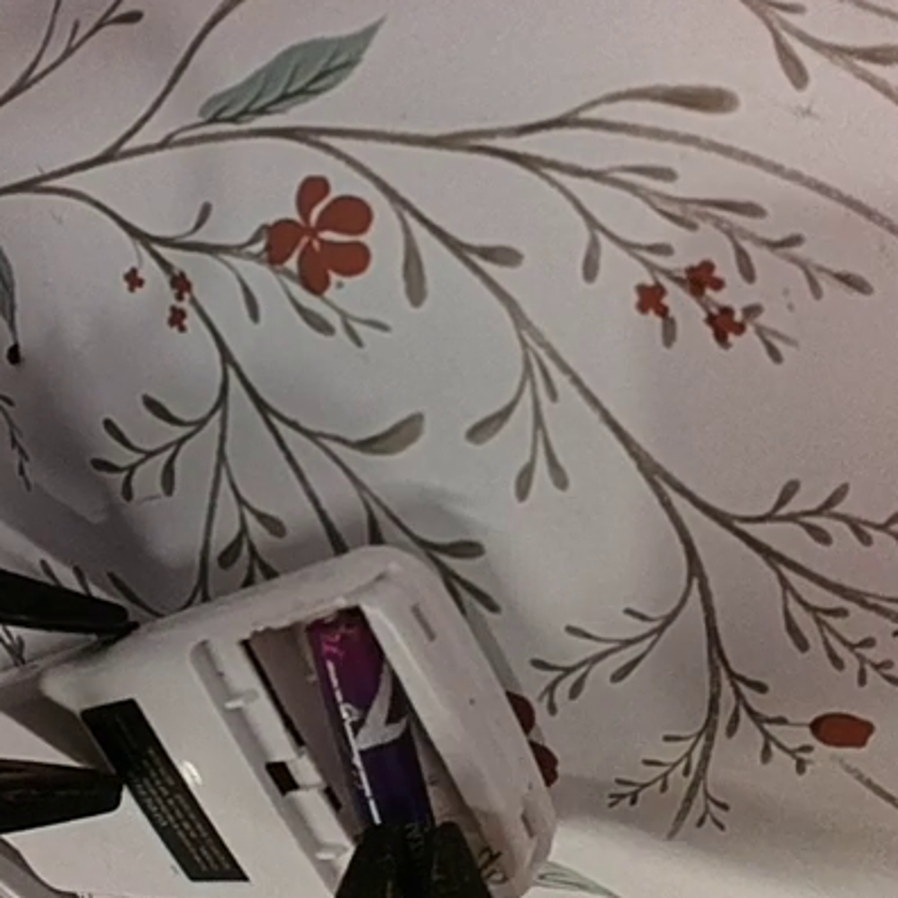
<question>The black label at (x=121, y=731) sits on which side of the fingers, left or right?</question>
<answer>left</answer>
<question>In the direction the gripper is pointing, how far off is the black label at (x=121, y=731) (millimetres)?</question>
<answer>22</answer>
